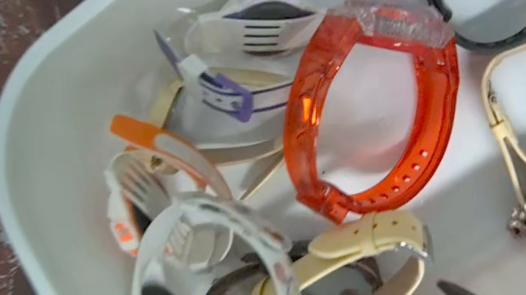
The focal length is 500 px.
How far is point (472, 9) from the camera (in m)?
0.200
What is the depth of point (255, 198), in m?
0.219
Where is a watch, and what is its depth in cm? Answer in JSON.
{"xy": [383, 23], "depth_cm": 16.5}
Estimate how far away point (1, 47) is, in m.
0.233
